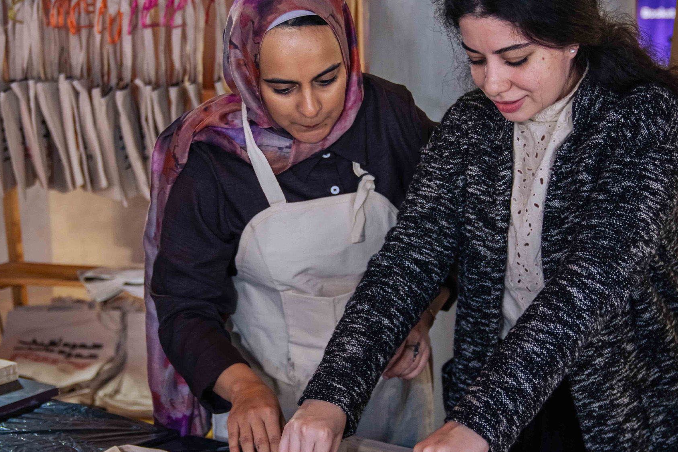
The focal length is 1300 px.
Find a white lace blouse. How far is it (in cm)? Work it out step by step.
Position in the image: (531, 202)
Edges: (505, 336), (579, 82)
Size in the image = √((579 − 505)² + (336 − 82)²) = 265 px
Physical size ≈ 41.6 cm
Depth = focal length × physical size ÷ size in the image = 1300 × 41.6 ÷ 265 = 204.1 cm
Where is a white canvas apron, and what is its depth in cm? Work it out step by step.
Position in the image: (314, 297)
Edges: (243, 105), (368, 437)
Size in the image = √((368 − 243)² + (437 − 105)²) = 355 px
Physical size ≈ 65.4 cm
Depth = focal length × physical size ÷ size in the image = 1300 × 65.4 ÷ 355 = 239.5 cm
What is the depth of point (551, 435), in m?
2.176
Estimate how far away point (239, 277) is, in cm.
242.4
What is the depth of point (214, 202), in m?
2.291
